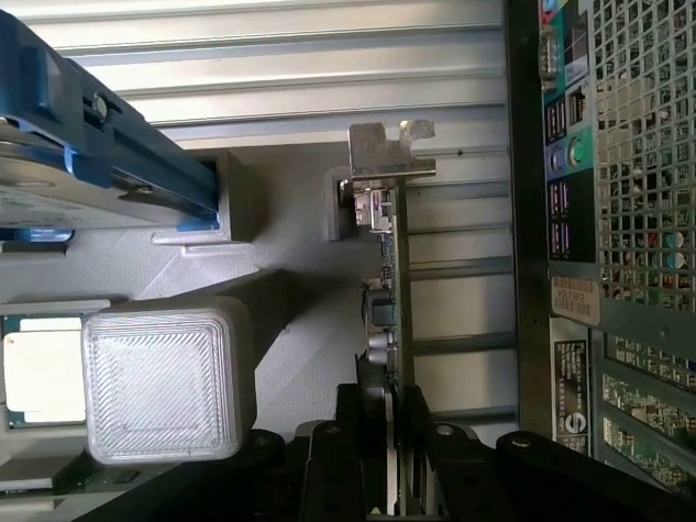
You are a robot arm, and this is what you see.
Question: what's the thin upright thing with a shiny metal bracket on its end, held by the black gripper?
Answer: a computer expansion card

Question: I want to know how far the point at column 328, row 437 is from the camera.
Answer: 0.10 m

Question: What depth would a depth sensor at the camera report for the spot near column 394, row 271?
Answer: 0.14 m

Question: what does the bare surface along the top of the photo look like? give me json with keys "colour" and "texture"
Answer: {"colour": "silver", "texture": "ribbed"}

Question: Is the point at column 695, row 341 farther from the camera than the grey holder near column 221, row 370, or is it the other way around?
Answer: The point at column 695, row 341

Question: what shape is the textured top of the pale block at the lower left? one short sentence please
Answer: it's roughly square with rounded corners.

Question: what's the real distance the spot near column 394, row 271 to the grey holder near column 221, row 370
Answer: 0.08 m

